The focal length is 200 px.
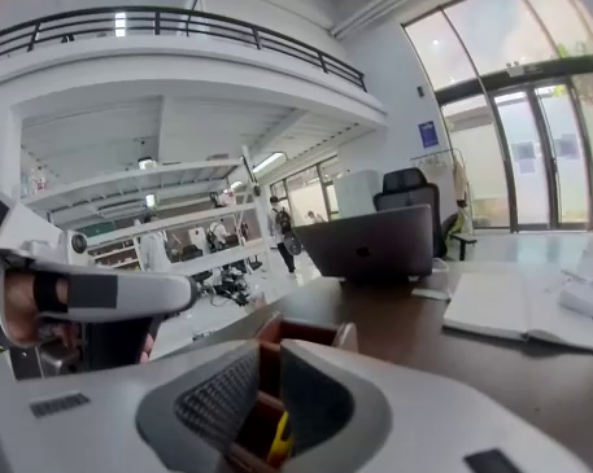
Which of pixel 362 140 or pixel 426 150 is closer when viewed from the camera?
pixel 426 150

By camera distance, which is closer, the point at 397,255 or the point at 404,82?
the point at 397,255

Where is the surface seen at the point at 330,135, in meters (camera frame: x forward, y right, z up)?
(4.299, 0.822, 2.355)

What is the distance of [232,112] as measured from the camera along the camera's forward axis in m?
2.375

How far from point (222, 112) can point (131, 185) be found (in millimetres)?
1636

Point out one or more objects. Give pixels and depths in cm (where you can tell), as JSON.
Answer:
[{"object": "box", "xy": [304, 332], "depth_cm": 20.8}, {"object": "yellow knife", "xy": [279, 432]}]

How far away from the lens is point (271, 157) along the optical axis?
3811 millimetres

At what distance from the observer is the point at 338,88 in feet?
7.809

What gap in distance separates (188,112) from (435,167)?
3.938m

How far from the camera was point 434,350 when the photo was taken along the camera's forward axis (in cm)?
25.0

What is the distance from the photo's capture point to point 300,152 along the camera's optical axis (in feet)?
16.567

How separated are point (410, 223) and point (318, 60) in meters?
3.712

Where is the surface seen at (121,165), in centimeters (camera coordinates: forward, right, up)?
(242.1, -290.1, 123.7)

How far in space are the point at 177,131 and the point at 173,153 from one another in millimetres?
720

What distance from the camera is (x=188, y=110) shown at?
195.7 centimetres

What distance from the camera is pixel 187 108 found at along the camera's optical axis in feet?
6.258

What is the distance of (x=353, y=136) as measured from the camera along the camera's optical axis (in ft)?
13.321

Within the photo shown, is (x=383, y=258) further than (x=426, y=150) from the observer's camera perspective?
No
